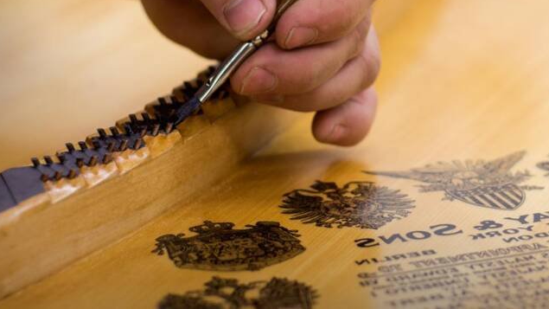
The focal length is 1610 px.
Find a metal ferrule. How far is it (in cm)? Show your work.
Position in the image: (231, 66)
Opposite edges: (197, 98), (269, 29)
Size in the image = √((269 - 197)² + (98 - 29)²) = 100 px
Physical size ≈ 3.8 cm
Depth = focal length · physical size / size in the image = 1610 · 3.8 / 100 = 61.2 cm
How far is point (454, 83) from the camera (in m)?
0.71
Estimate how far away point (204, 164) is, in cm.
61.6
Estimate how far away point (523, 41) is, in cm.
75.9
